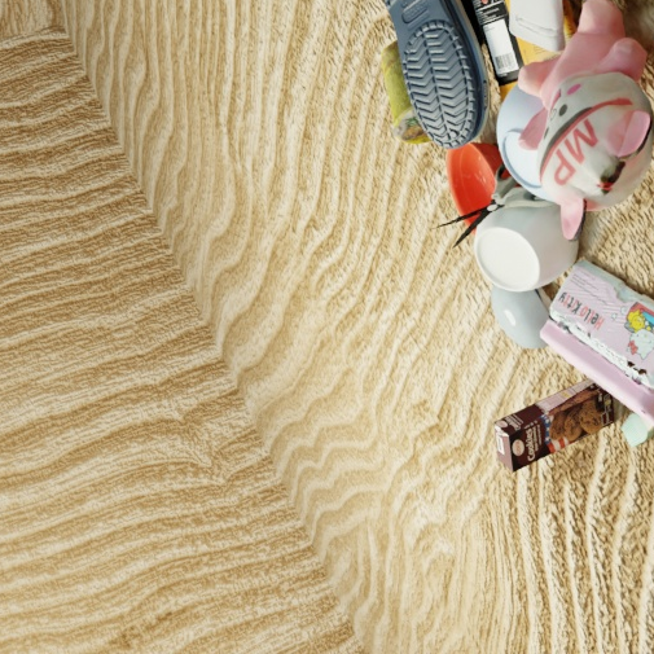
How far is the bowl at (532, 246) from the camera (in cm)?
131.4
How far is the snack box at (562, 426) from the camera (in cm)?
134.5
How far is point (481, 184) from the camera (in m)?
1.387
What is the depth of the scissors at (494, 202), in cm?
128.9
